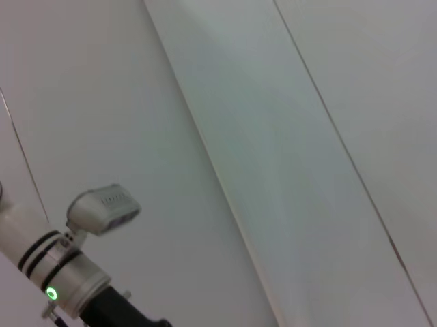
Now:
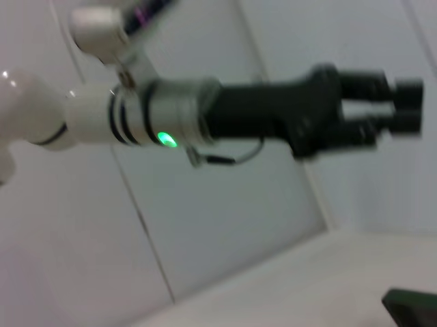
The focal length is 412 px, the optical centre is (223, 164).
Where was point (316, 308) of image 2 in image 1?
out of view
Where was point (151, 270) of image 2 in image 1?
out of view
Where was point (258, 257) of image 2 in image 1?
out of view
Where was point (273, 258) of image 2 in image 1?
out of view
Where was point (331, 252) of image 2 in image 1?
out of view
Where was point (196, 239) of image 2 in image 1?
out of view
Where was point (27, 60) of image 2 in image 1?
out of view
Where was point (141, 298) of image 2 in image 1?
out of view
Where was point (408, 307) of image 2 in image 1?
out of view
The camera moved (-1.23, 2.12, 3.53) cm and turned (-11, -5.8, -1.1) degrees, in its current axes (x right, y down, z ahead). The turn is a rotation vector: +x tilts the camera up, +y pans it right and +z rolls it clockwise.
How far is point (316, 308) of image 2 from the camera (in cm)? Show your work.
Same point in image 1: out of view, so can't triangulate
Depth ≈ 58.0 cm
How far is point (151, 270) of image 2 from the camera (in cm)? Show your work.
Same point in image 1: out of view, so can't triangulate
Depth ≈ 79.8 cm
